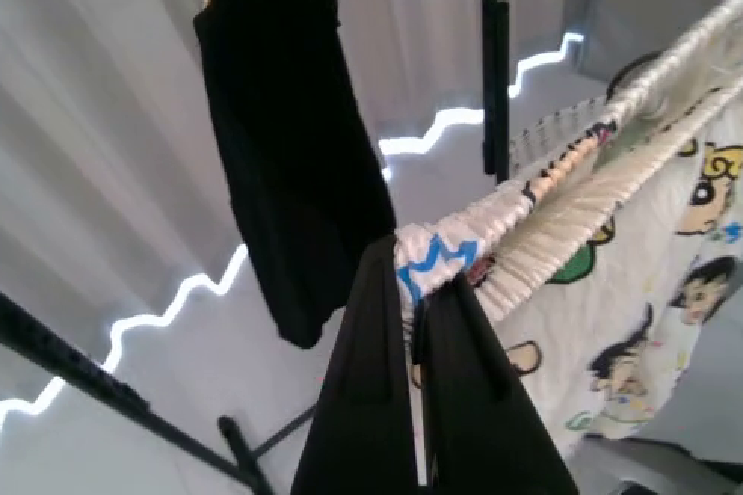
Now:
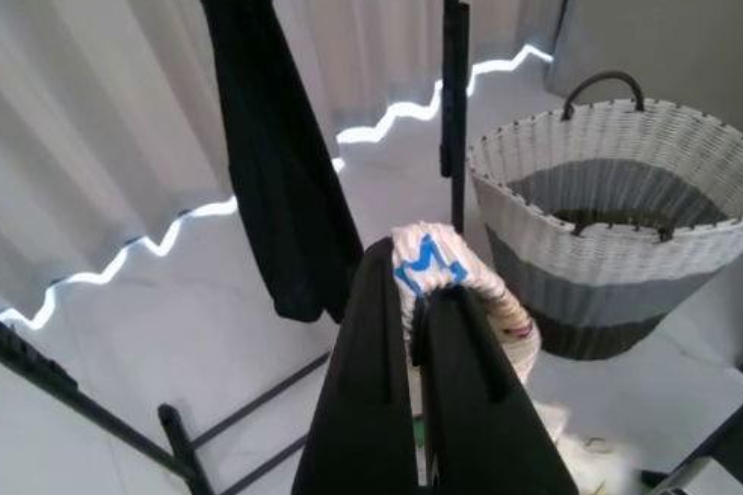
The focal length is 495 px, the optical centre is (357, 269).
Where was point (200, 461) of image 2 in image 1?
[262, 469]
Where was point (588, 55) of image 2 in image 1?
[621, 34]
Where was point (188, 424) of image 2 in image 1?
[247, 434]
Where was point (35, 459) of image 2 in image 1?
[106, 474]
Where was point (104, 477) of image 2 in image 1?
[173, 489]
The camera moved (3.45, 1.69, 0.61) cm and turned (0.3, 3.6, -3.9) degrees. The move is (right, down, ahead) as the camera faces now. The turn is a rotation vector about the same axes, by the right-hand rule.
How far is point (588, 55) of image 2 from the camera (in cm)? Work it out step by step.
Same point in image 1: (621, 34)
Lens distortion: small
With the camera's turn undone = (621, 34) rotated by (-0.3, -3.6, 3.9) degrees = (596, 61)
Shift in x = 596 - 588 = 8 px, too small to triangulate
Depth by eye: about 155.5 cm
